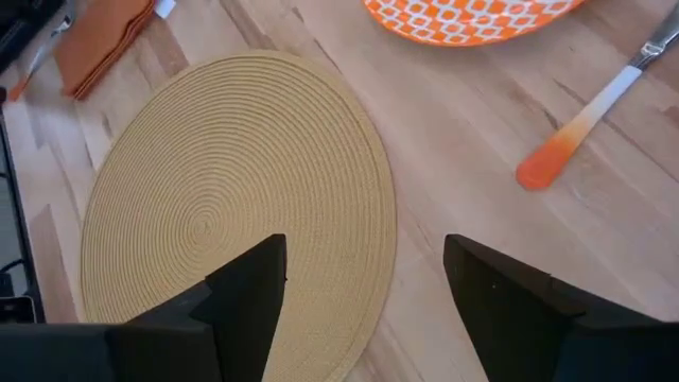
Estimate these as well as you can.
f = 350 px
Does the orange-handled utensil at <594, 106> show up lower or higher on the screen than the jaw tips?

higher

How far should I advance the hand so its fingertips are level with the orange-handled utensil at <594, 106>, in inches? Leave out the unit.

5

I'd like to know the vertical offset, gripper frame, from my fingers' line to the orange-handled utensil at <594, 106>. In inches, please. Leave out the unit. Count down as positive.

-1

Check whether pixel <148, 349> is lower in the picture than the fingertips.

yes

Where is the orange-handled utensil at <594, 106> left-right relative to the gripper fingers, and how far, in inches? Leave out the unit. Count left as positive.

-6

